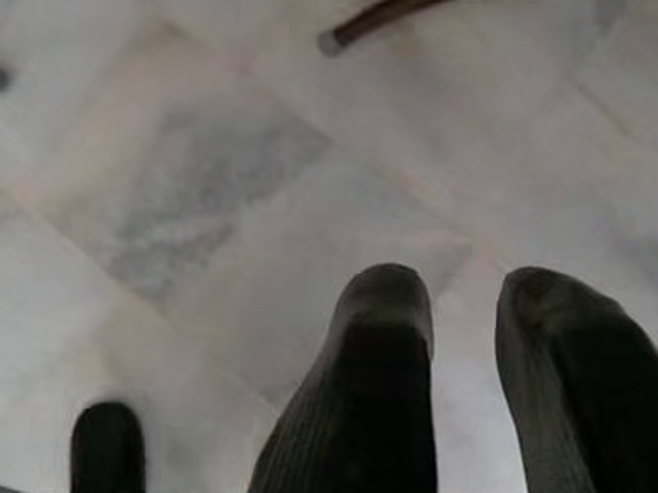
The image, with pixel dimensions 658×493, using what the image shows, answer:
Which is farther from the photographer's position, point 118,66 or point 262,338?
point 118,66

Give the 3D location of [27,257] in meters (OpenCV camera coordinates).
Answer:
(-0.313, 0.011, 0.722)

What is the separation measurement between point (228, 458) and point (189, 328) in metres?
0.131

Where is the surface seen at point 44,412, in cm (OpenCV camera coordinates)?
(-28.1, 16.5, 68.8)

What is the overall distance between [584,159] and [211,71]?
0.402 meters

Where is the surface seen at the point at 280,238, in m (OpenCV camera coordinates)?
(-0.048, -0.008, 0.689)

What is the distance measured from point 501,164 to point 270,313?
27.4cm

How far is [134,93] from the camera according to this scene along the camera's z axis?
74.9 cm

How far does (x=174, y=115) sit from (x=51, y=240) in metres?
0.183

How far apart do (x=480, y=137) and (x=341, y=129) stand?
0.465ft

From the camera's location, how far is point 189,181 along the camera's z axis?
0.714 m

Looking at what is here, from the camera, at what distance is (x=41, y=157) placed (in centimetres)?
74.5

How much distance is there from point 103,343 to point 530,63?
51.9 centimetres

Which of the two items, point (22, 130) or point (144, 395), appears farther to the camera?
point (22, 130)

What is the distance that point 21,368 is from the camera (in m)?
0.700

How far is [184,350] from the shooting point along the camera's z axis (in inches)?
26.77

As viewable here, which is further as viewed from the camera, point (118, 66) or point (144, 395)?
point (118, 66)

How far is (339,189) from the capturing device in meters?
0.690

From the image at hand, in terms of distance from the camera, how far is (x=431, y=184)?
67.9cm

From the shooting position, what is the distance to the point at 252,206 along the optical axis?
0.700 meters

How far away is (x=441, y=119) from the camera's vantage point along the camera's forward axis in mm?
691
